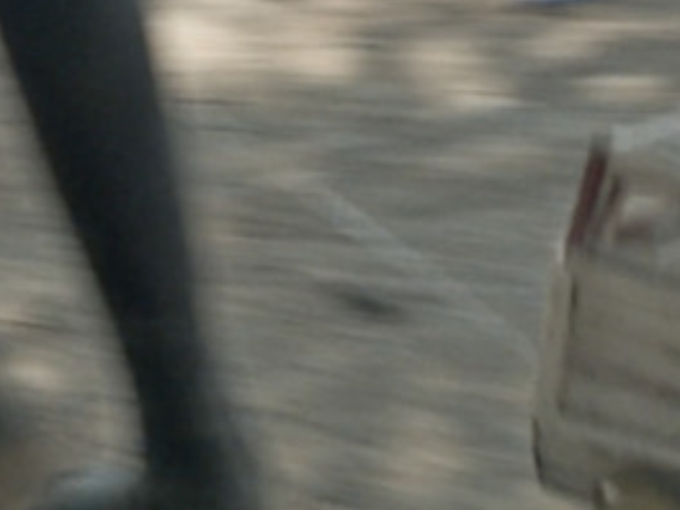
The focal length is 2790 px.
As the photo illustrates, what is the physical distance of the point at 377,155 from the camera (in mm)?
3497

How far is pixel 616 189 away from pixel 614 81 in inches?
56.9

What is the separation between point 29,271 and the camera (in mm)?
3228

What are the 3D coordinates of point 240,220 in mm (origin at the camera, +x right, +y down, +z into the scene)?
(-119, -41, 3330)

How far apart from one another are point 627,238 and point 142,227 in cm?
41

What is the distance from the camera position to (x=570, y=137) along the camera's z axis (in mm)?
3516

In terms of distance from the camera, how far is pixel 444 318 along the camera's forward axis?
304 cm

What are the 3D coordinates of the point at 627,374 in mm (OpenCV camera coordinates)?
(235, 99, 2308)

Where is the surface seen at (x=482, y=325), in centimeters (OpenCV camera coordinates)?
(15, 8, 302)

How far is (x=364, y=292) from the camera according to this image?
311 centimetres

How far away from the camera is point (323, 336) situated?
3.01 meters

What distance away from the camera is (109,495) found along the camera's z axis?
2.41 metres

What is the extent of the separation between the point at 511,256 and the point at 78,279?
0.49 metres

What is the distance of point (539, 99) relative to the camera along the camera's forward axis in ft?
12.0

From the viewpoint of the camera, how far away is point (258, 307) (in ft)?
10.1
